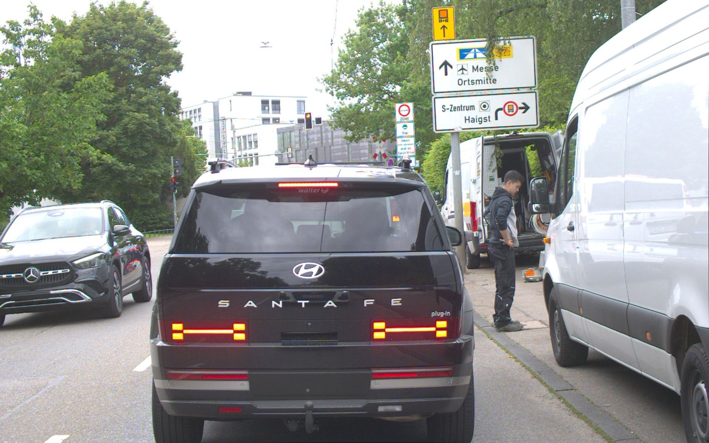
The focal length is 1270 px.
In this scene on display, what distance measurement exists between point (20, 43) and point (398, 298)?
103 feet

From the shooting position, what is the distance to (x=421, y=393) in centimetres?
667

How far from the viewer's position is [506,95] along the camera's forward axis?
2393 centimetres

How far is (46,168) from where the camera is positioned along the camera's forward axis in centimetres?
3676

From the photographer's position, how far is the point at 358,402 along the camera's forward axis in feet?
22.0

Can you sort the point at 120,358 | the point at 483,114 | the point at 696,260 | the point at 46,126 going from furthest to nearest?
1. the point at 46,126
2. the point at 483,114
3. the point at 120,358
4. the point at 696,260

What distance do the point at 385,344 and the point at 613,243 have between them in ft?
7.90

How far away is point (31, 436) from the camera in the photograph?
320 inches

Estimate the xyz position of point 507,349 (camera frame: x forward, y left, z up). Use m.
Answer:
(12.80, -1.57, -1.33)

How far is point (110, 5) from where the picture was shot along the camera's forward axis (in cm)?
6121

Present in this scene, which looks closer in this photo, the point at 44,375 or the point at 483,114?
the point at 44,375

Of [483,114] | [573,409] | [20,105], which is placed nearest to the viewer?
[573,409]

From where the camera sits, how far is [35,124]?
3364 cm

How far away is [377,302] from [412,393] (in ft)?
1.70

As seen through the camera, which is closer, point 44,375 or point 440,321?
point 440,321

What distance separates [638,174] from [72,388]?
4.96 metres

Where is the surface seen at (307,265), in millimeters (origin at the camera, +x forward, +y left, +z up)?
(6754, 240, -260)

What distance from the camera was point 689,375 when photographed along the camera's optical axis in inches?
274

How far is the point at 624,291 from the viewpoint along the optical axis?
27.1 feet

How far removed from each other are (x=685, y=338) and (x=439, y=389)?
133cm

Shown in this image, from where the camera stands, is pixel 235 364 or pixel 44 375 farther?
pixel 44 375

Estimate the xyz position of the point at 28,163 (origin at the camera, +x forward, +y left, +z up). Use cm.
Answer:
(3733, 953, 156)

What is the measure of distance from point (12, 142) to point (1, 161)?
587mm
